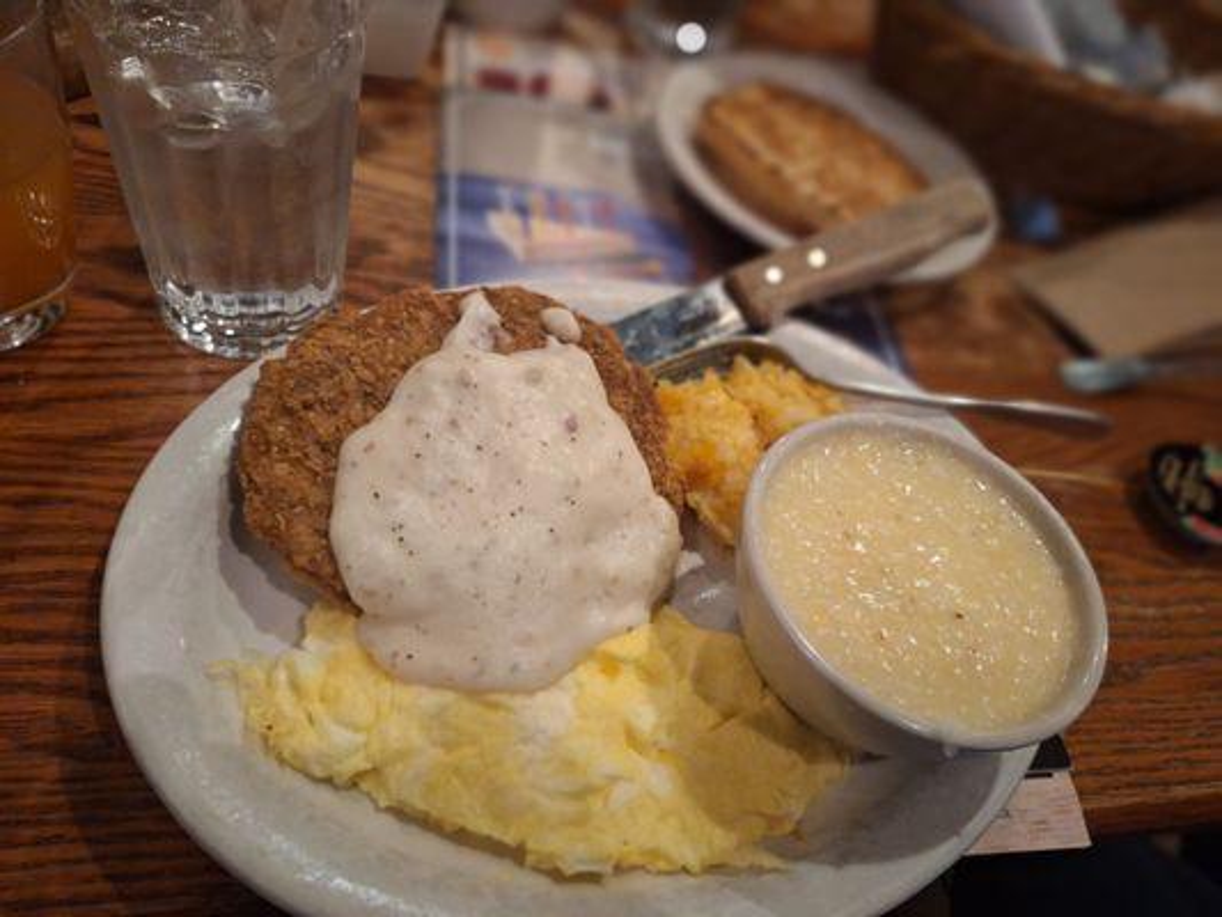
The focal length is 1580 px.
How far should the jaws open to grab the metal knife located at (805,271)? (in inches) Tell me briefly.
The metal knife located at (805,271) is roughly 0.8 inches across.
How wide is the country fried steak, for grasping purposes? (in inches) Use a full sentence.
Side to side, the width of the country fried steak is about 4.3 inches.
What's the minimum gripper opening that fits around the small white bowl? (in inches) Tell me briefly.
The small white bowl measures 3.8 inches across.
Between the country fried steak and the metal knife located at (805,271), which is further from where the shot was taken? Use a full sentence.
Between the metal knife located at (805,271) and the country fried steak, the more distant from the lens is the metal knife.
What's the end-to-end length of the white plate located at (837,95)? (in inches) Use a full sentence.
The physical length of the white plate located at (837,95) comes to roughly 6.3 inches.
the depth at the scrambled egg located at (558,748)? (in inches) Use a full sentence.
From the viewpoint of this photo, the scrambled egg located at (558,748) is 16.3 inches away.
